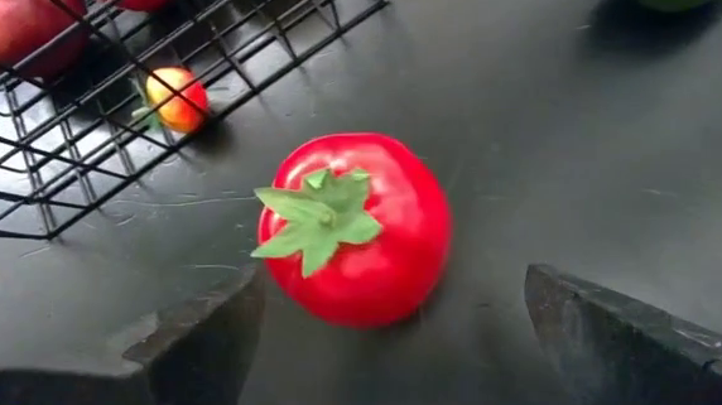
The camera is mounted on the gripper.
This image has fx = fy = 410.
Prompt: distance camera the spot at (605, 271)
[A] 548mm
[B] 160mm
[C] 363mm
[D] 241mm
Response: B

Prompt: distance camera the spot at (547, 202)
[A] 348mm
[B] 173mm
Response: B

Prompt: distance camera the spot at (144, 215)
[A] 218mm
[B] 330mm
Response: A

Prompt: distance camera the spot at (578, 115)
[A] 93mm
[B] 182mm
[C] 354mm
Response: B

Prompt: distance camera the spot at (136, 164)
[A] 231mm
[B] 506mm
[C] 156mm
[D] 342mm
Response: A

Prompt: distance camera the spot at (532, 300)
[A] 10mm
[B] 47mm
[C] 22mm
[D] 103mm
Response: D

